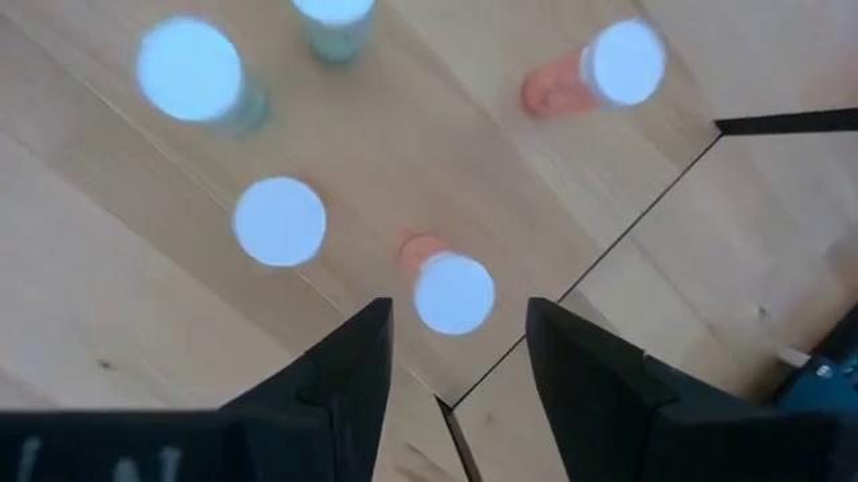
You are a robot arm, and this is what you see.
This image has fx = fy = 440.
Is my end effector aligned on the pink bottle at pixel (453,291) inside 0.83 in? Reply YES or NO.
YES
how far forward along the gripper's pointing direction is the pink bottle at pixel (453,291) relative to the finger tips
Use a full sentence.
Counting only the direction the gripper points, the pink bottle at pixel (453,291) is ahead of the jaw tips by 1.3 in.
